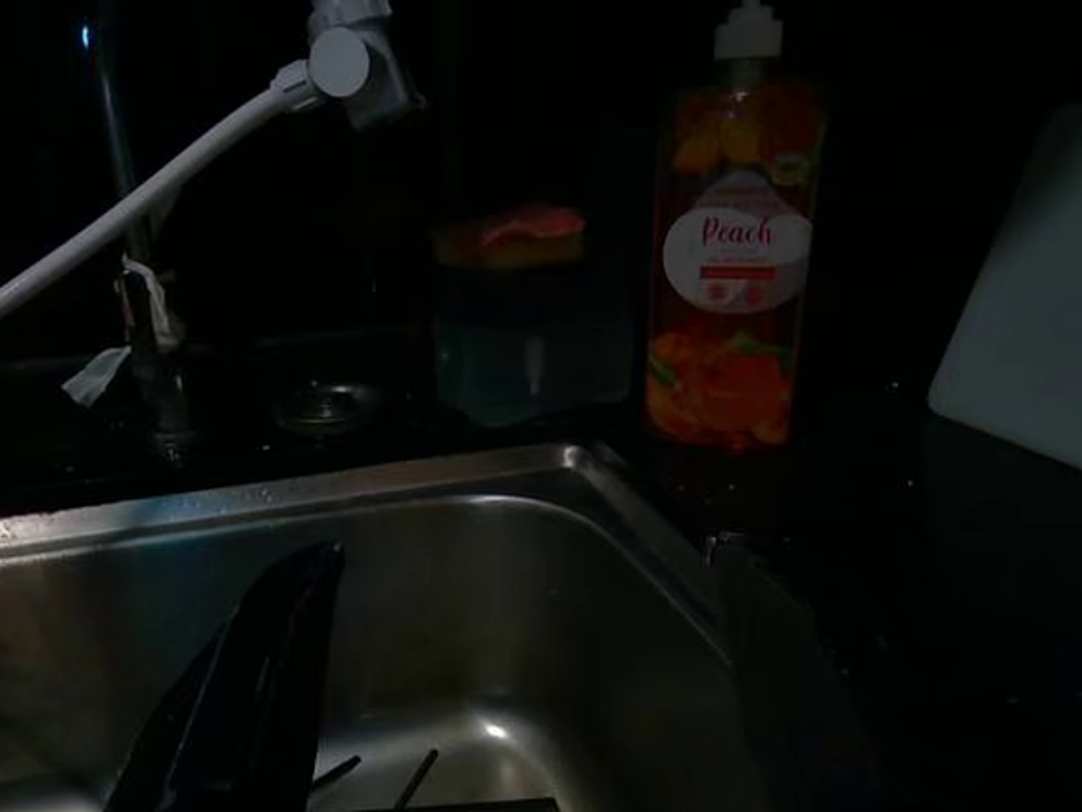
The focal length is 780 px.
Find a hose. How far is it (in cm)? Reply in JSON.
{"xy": [290, 95], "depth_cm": 35.0}
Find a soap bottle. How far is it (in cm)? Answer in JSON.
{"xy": [739, 162], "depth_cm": 41.1}
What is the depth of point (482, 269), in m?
0.487
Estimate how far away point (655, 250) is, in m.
0.451
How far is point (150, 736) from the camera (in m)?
0.070
